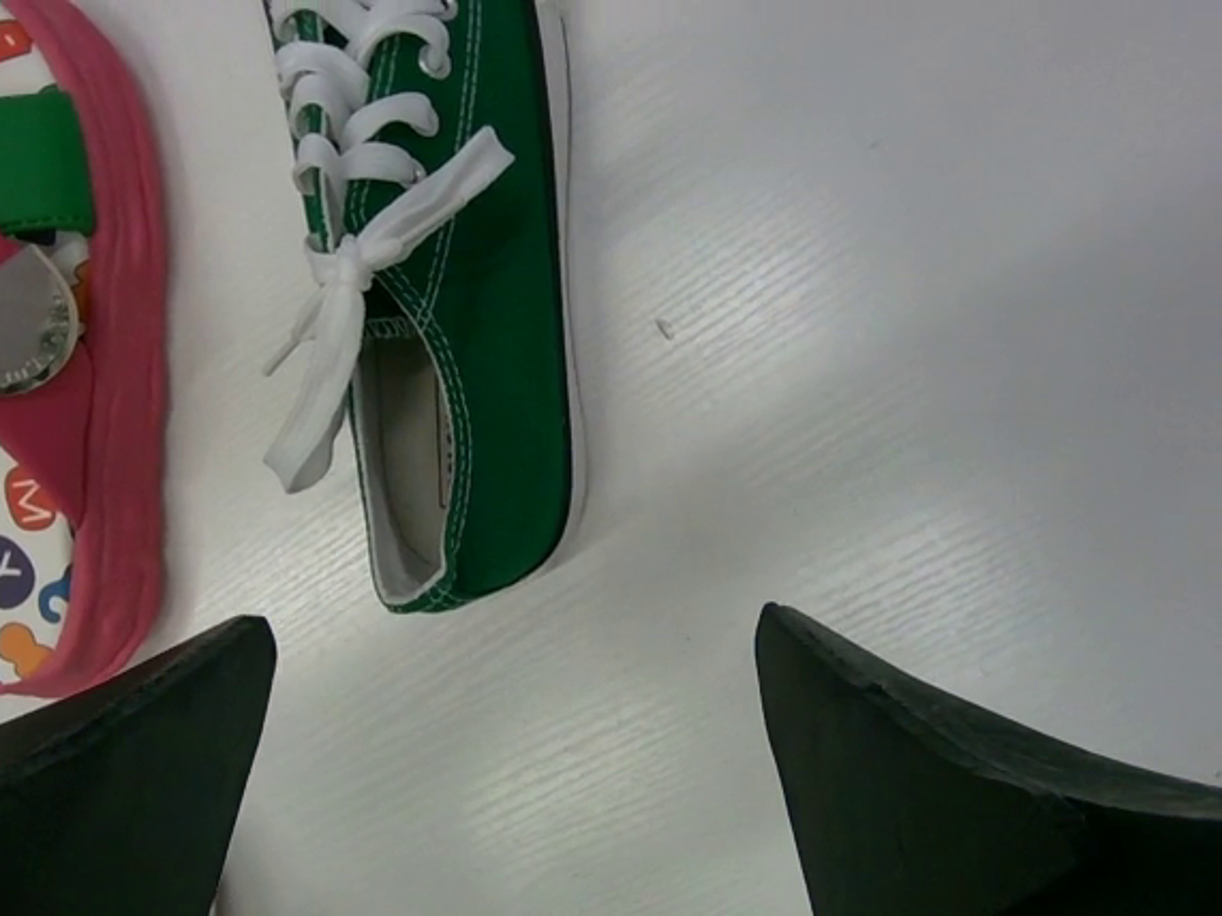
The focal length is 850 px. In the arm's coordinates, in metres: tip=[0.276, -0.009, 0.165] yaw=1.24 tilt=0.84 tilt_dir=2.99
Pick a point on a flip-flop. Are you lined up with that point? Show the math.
Flip-flop: pixel (7, 204)
Where the gripper would land if lowered straight down: (610, 555)
Gap right in the image ≈ -0.176 m
Gap up in the image ≈ 0.113 m
Image right, in the arm's axes = (cos(yaw), sin(yaw)) = (cos(1.24), sin(1.24)) = (0.325, 0.946)
Image up, in the arm's axes = (-sin(yaw), cos(yaw)) = (-0.946, 0.325)
Move = gap right * image right + gap up * image up = -0.176 * (0.325, 0.946) + 0.113 * (-0.946, 0.325) = (-0.164, -0.130) m
Goal = tip + move = (0.276, -0.009) + (-0.164, -0.130) = (0.112, -0.139) m
Length of the move = sqrt((-0.164)^2 + (-0.130)^2) = 0.209 m
Lined up (within 0.02 m)? 0.209 >= 0.02, so no
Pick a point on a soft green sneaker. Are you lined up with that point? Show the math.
Soft green sneaker: pixel (435, 322)
Where the gripper would land if lowered straight down: (610, 555)
Gap right in the image ≈ -0.040 m
Gap up in the image ≈ 0.070 m
Image right, in the arm's axes = (cos(yaw), sin(yaw)) = (cos(1.24), sin(1.24)) = (0.325, 0.946)
Image up, in the arm's axes = (-sin(yaw), cos(yaw)) = (-0.946, 0.325)
Move = gap right * image right + gap up * image up = -0.040 * (0.325, 0.946) + 0.070 * (-0.946, 0.325) = (-0.079, -0.015) m
Goal = tip + move = (0.276, -0.009) + (-0.079, -0.015) = (0.197, -0.024) m
Length of the move = sqrt((-0.079)^2 + (-0.015)^2) = 0.080 m
Lined up (within 0.02 m)? 0.080 >= 0.02, so no
